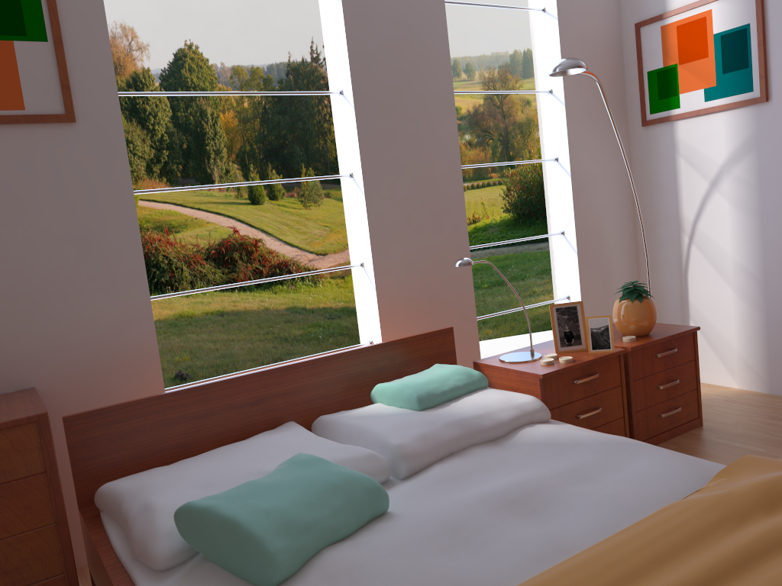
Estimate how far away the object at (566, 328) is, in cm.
261.4
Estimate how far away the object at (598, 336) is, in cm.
255.2
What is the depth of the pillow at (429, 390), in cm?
235.8
